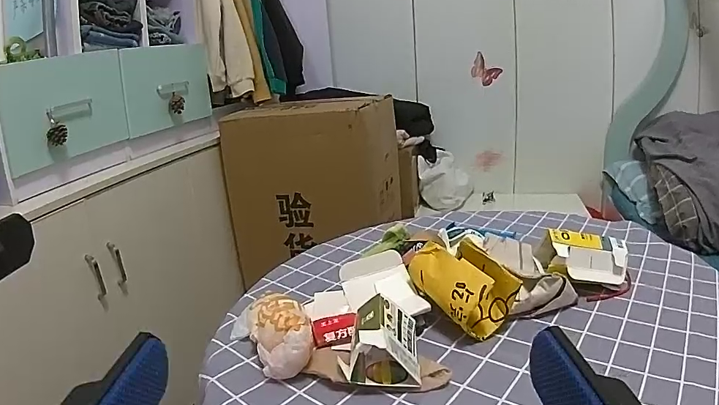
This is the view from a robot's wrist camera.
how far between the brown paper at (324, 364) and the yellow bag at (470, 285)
135 mm
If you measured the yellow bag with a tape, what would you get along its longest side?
100 mm
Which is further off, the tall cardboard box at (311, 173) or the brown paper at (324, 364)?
the tall cardboard box
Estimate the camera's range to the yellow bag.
359 mm
